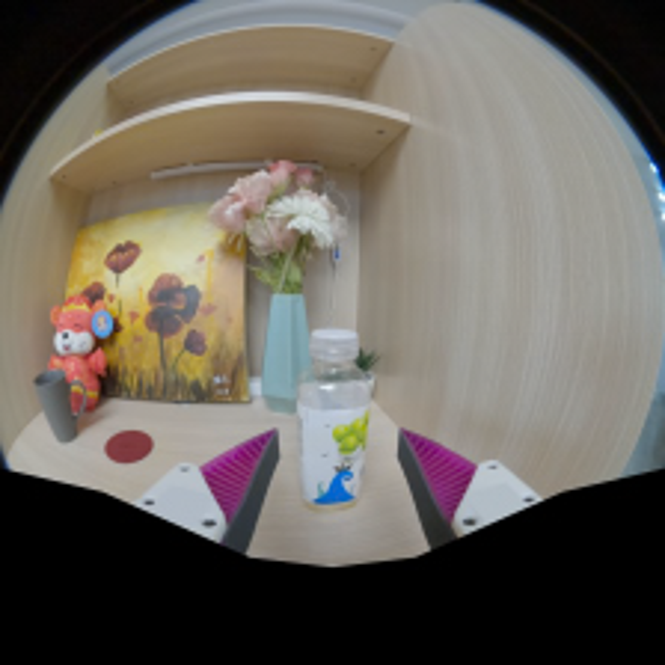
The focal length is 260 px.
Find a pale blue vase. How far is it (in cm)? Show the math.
Position in the image: (286, 336)
Edge pixels: (286, 295), (286, 411)
Span in pixels = 411 - 295 = 116 px
Physical span: about 19.4 cm
Depth = focal length * physical span / span in pixels = 260 * 19.4 / 116 = 43.5 cm
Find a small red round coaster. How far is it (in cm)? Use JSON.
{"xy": [129, 446], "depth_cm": 25.7}
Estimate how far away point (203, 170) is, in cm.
43.4
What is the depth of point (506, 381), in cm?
18.9
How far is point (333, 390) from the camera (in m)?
0.20
